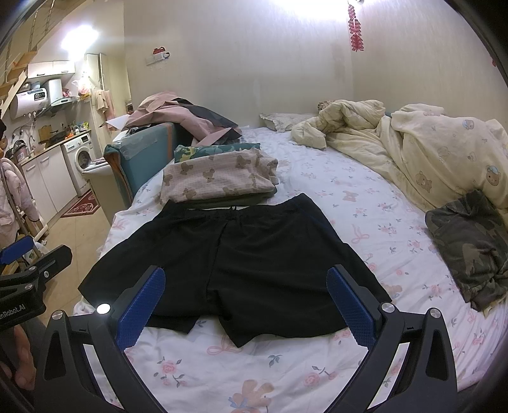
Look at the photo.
### How much distance separates the camera from the beige cloth at pixel (247, 171)? Measure in mm. Tell me briefly.
Approximately 544 mm.

### In the real world, how long is the beige cloth at pixel (247, 171)? Measure in mm. Tell me briefly.
I'd say 344 mm.

